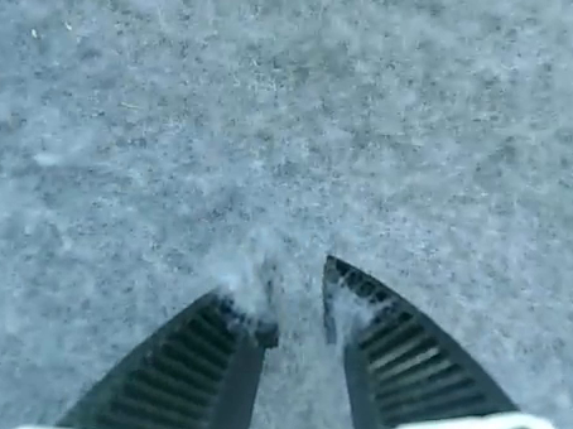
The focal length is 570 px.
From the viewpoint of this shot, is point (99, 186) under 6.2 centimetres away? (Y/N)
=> N
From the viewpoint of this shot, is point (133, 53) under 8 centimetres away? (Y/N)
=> N
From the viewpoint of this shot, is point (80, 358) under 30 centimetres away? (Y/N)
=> Y
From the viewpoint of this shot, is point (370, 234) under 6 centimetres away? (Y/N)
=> N
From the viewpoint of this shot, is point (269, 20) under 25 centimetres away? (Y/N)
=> Y
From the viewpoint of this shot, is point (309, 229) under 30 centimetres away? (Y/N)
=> Y
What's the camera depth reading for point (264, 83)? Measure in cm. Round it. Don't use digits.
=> thirteen centimetres
